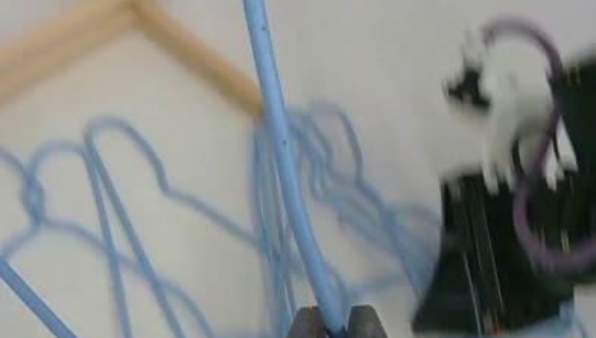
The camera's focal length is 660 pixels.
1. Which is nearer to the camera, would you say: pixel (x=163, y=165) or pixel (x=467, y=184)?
Pixel (x=467, y=184)
